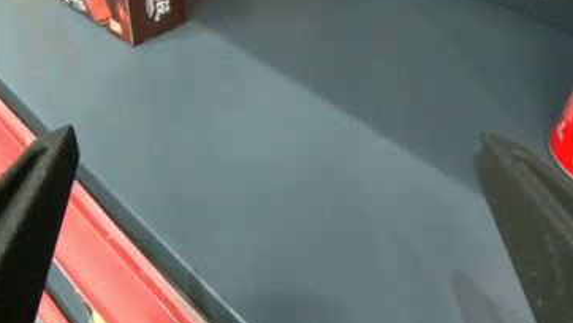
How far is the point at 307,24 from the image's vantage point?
0.362 meters

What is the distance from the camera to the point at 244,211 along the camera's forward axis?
0.247m

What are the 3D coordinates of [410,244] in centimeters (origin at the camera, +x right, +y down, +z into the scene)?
(5.6, 3.7, 24.0)

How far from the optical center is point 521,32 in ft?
1.207

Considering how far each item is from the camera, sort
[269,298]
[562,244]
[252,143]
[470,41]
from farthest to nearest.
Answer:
[470,41]
[252,143]
[269,298]
[562,244]

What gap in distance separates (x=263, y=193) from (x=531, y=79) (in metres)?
0.190

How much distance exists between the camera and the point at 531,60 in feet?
1.130

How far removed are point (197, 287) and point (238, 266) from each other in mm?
20

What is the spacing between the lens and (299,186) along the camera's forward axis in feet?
0.852

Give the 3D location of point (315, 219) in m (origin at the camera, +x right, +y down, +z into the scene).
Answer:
(0.013, 0.027, 0.246)

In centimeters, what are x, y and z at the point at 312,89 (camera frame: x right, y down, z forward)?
(1.5, -4.3, 31.2)

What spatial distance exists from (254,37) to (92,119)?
124mm

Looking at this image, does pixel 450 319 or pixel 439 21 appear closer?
pixel 450 319

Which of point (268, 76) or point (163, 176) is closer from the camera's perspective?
point (163, 176)

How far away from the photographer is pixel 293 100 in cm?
30.4

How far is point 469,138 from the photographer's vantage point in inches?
11.46

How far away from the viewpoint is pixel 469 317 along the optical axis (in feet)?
0.713

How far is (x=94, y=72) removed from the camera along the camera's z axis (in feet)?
1.019

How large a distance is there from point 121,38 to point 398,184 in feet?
0.660

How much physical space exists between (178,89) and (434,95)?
0.152 m

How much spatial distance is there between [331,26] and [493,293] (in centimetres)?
21.0

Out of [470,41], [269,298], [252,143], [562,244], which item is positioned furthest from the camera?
[470,41]

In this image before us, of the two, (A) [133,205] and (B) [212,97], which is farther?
(B) [212,97]
